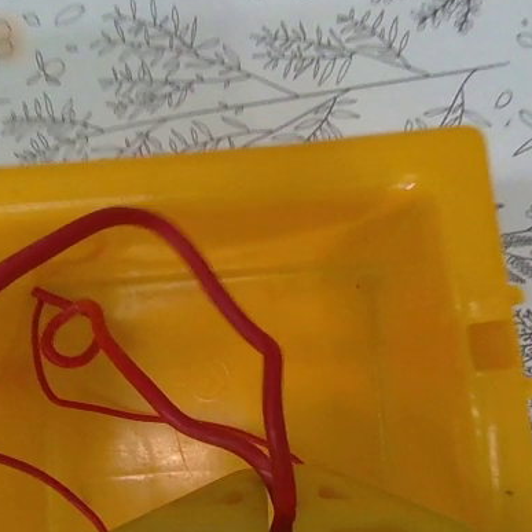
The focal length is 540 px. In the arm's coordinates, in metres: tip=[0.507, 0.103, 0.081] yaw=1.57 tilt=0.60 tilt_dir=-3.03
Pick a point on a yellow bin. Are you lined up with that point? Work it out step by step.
Yellow bin: pixel (426, 222)
Going straight down, the gripper lands at: (291, 447)
Gap right in the image ≈ 0.025 m
Gap up in the image ≈ 0.044 m
Image right, in the arm's axes = (cos(yaw), sin(yaw)) = (cos(1.57), sin(1.57)) = (0.001, 1.000)
Image up, in the arm's axes = (-sin(yaw), cos(yaw)) = (-1.000, 0.001)
Move = gap right * image right + gap up * image up = 0.025 * (0.001, 1.000) + 0.044 * (-1.000, 0.001) = (-0.044, 0.025) m
Target = tip + move = (0.507, 0.103) + (-0.044, 0.025) = (0.463, 0.128) m
Distance to move = sqrt((-0.044)^2 + 0.025^2) = 0.051 m
Lined up (within 0.02 m)? 0.051 >= 0.02, so no
